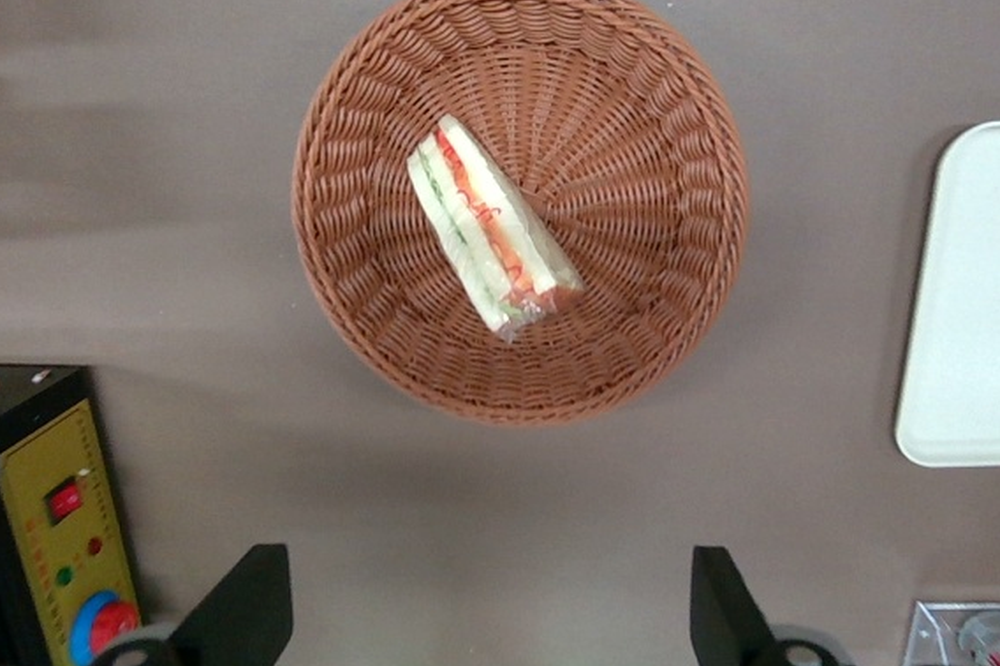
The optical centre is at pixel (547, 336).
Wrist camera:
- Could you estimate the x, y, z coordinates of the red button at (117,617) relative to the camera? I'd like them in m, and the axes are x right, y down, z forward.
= (-0.351, 0.229, 0.554)
